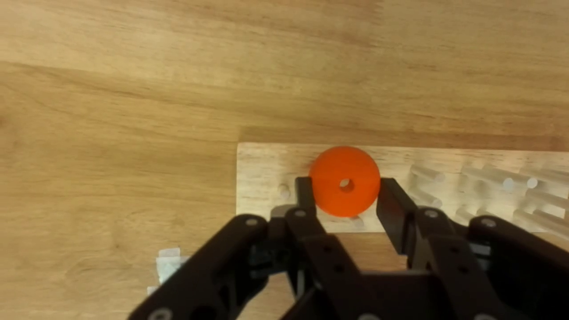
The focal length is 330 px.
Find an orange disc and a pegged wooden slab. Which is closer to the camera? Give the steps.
Orange disc: pixel (344, 171), depth ≈ 16.2 cm
Pegged wooden slab: pixel (271, 162), depth ≈ 18.6 cm
Depths: 16.2 < 18.6
Closer to the camera: orange disc
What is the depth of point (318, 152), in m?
0.188
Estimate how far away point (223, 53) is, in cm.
18.5
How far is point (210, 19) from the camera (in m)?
0.181
